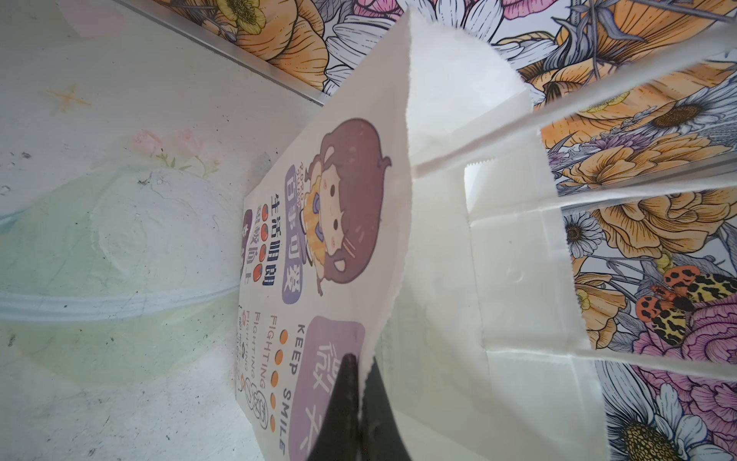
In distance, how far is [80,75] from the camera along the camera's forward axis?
25.6 cm

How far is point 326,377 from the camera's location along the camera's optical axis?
0.10 meters

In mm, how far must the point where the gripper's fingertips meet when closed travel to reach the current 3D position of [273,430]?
88

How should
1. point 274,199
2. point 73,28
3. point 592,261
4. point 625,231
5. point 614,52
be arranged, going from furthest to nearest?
point 592,261 → point 625,231 → point 614,52 → point 73,28 → point 274,199

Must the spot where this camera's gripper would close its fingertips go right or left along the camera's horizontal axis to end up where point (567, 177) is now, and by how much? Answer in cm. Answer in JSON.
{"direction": "right", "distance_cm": 50.2}

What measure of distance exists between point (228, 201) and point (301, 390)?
24.5 cm

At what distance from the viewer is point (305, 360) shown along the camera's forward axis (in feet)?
0.39

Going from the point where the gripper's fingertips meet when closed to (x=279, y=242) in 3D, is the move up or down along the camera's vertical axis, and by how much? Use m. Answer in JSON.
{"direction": "up", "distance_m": 0.038}

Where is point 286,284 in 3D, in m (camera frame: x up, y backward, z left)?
(-0.034, -0.155, 0.043)

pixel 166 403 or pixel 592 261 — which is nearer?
pixel 166 403

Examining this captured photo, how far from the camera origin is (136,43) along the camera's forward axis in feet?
0.95

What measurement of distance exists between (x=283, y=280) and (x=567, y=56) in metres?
0.45

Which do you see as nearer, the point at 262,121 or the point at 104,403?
the point at 104,403

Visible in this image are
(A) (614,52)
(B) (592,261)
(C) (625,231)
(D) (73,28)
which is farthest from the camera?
(B) (592,261)

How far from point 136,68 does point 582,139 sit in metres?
0.70

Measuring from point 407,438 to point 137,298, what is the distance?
263 millimetres

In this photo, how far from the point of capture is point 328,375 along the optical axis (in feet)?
0.33

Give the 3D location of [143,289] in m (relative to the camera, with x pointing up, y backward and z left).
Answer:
(-0.060, -0.248, 0.206)

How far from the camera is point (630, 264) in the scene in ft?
1.97

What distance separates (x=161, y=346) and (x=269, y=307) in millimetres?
156

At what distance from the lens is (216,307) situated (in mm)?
277

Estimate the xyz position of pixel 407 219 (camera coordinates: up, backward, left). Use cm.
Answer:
(0.1, -7.7, -1.4)

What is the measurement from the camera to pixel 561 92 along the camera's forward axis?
39.8 cm

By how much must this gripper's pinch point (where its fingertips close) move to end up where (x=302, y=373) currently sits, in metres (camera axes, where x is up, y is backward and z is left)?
(-0.015, -0.027, 0.026)

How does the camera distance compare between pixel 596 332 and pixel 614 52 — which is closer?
pixel 614 52

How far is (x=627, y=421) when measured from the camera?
1.870 ft

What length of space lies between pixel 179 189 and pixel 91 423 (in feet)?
0.66
